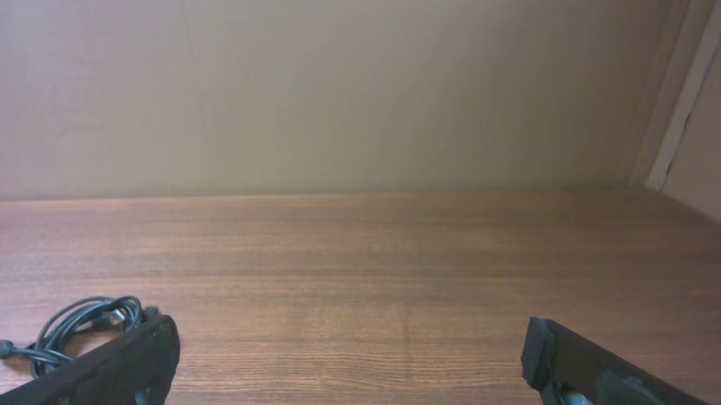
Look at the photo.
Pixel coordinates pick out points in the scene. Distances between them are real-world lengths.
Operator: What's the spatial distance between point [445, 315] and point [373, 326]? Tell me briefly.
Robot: Estimated: 0.074 m.
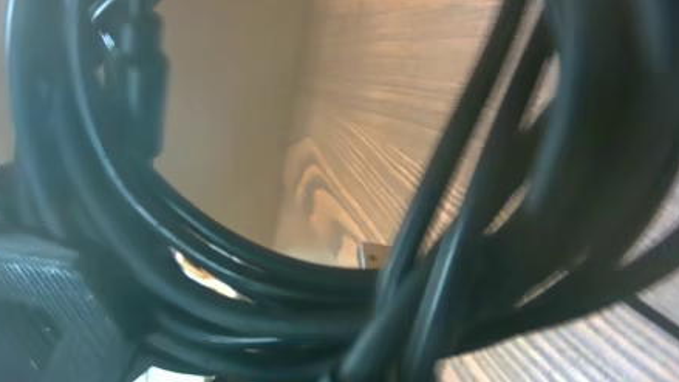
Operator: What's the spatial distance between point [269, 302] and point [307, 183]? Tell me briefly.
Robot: Estimated: 0.625 m.
